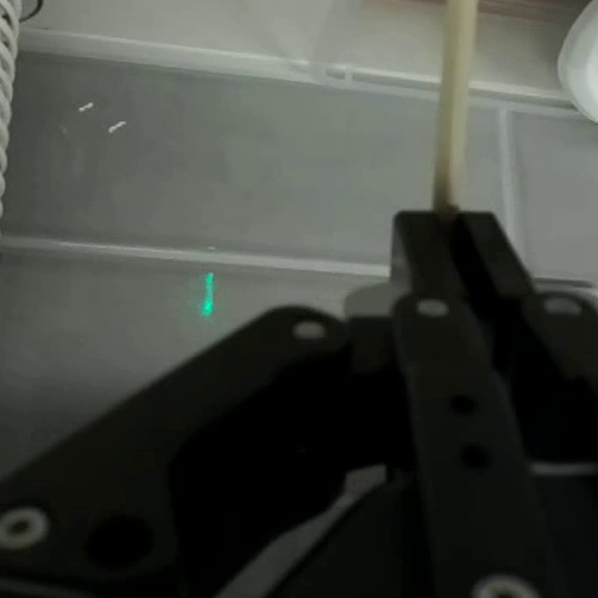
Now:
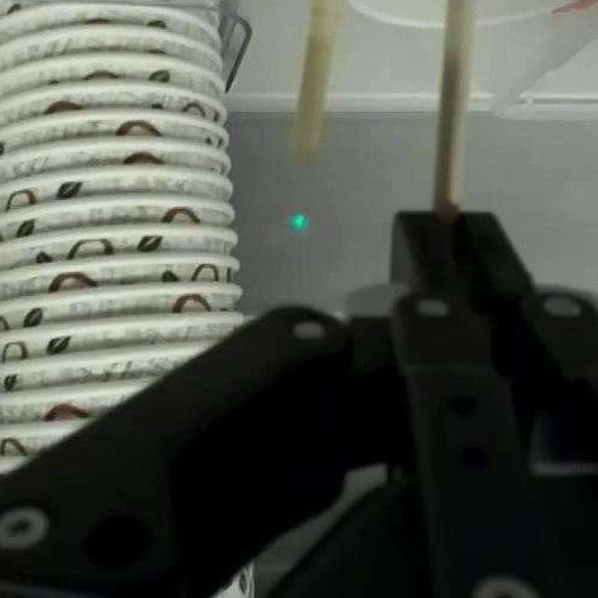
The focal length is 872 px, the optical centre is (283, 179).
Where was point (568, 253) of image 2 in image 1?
[379, 220]
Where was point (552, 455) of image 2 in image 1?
on the gripper
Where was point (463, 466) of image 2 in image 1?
on the gripper
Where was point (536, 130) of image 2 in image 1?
[359, 104]
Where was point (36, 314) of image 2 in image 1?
out of view
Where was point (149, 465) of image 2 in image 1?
on the gripper
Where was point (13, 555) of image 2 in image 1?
on the gripper
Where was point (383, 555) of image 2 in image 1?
on the gripper
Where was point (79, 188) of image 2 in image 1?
out of view
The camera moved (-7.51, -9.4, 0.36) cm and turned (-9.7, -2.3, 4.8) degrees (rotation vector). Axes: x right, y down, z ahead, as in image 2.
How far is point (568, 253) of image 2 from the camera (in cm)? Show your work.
Match in image 1: (379, 220)
Lens distortion: small
Corrected for the turn = (379, 220) rotated by (9.7, 2.3, -4.8) degrees = (412, 62)
Parallax in y = 62 - 253 = -191 px
Pixels from centre = 62 - 179 = -117 px
Depth = (focal length * move down - pixels from centre * move ahead) / parallax = (872 * (-9.4) - (-117) * 0.36) / (-191) = (-8196.8 - (-42.12)) / (-191) = -8154.68 / (-191) = 42.7 cm
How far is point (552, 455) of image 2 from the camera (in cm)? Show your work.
Match in image 1: it moves with the camera, so can't triangulate
Estimated depth: about 11.4 cm
